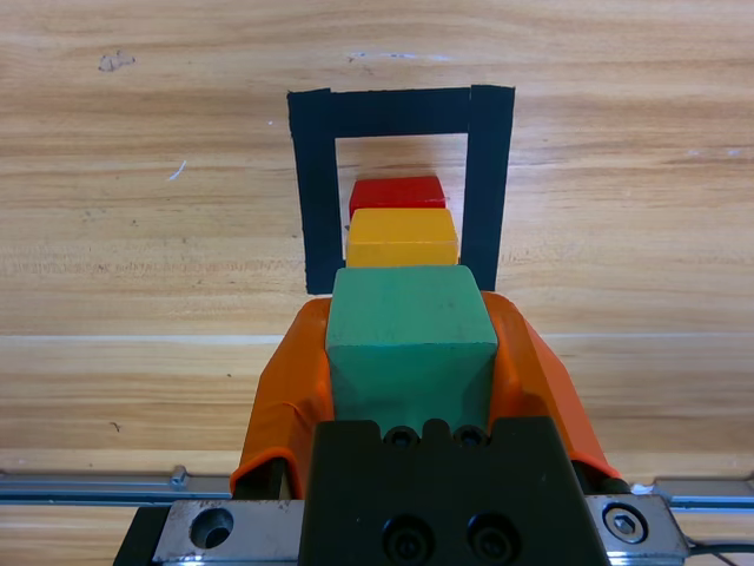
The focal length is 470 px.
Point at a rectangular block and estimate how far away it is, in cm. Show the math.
Location: (385, 236)
Opposite edges: (349, 238), (456, 238)
Apparent span = 456 - 349 = 107 px
Actual span ≈ 3.7 cm
Depth = focal length · actual span / apparent span = 470 · 3.7 / 107 = 16.3 cm
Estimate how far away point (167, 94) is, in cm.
21.2
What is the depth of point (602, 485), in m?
0.084
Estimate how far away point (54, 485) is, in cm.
31.8
